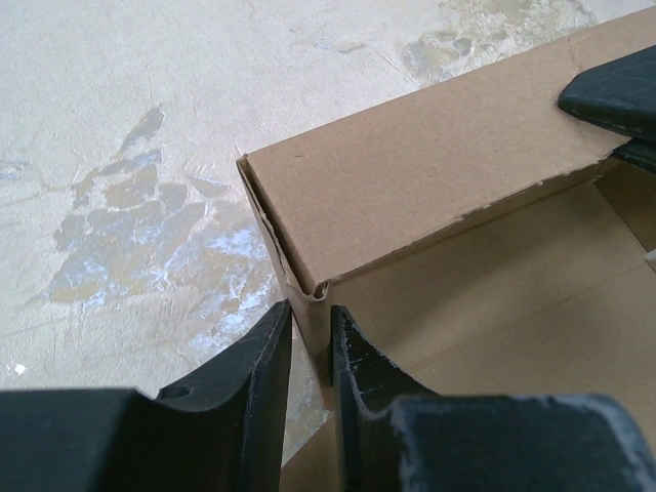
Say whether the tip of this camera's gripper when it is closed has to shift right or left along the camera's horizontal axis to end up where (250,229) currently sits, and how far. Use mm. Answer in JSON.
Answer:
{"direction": "left", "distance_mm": 34}

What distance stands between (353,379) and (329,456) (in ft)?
0.32

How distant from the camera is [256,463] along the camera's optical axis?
0.241 ft

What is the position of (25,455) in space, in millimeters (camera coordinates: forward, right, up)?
(30, -23, -16)

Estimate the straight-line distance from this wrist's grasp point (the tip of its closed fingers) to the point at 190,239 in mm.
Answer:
85

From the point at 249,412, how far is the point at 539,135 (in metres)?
0.11

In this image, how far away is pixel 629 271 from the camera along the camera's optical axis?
19.7cm

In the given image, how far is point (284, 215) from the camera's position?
0.351ft

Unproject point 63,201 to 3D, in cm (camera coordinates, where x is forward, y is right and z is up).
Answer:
(20.2, -13.9, 2.5)

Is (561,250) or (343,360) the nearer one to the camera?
(343,360)

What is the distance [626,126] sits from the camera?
0.11 m

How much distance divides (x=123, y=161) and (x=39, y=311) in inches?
3.33

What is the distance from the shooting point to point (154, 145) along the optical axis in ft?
0.71

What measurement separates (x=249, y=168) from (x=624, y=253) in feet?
0.63

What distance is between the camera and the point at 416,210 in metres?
0.11

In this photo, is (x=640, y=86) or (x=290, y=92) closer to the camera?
(x=640, y=86)

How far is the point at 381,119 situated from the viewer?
0.12 m

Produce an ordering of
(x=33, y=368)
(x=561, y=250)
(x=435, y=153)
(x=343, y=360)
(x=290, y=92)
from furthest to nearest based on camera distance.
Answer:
1. (x=290, y=92)
2. (x=561, y=250)
3. (x=33, y=368)
4. (x=435, y=153)
5. (x=343, y=360)

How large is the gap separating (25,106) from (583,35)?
27.3 centimetres

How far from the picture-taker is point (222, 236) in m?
0.20

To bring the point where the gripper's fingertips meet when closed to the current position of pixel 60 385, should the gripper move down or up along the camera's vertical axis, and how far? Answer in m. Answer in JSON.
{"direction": "down", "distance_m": 0.034}

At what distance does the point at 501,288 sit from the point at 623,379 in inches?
2.56

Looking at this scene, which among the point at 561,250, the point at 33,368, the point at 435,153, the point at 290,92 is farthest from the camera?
the point at 290,92

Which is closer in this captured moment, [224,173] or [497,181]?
[497,181]

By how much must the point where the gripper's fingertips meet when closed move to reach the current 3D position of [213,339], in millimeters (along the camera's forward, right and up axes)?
(31, -46, -16)

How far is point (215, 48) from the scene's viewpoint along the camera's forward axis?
244 millimetres

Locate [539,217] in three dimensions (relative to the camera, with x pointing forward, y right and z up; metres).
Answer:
(0.205, 0.106, 0.016)
